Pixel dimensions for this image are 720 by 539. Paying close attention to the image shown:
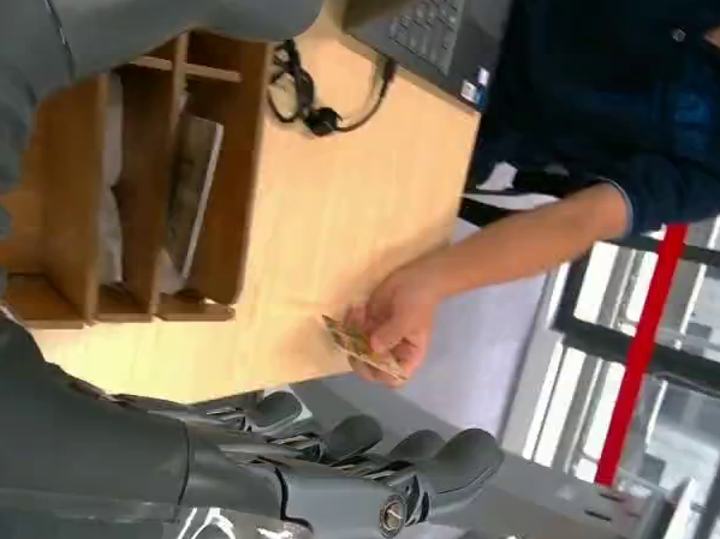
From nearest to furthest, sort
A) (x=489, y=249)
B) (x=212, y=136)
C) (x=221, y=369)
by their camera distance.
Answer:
(x=212, y=136)
(x=221, y=369)
(x=489, y=249)

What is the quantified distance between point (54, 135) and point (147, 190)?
4.8 cm

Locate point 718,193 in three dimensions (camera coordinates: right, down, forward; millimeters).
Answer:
(415, -88, 621)

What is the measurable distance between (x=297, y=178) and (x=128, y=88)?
196 mm

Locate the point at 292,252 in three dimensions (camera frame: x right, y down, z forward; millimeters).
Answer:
(-56, -14, 428)

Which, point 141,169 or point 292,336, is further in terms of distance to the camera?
point 292,336

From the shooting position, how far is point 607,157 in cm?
71.9

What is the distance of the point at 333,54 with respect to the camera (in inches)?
15.42

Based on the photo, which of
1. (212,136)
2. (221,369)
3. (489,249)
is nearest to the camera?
(212,136)

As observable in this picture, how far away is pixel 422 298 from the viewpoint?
53.4 cm

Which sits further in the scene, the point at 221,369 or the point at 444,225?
the point at 444,225

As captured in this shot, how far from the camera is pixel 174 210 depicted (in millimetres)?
204

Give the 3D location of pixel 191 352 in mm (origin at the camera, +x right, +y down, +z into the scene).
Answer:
(-123, 61, 373)

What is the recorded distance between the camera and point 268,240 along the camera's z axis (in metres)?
0.400

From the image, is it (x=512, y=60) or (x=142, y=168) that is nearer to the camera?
(x=142, y=168)

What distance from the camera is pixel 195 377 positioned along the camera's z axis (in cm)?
38.5

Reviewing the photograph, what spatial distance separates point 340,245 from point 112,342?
222 mm

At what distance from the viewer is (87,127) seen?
19.5cm

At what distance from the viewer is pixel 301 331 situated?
47.0 cm

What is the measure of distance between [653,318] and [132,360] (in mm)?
1200

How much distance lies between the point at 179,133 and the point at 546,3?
0.656m

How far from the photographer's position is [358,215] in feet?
1.589

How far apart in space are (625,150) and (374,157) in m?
0.405
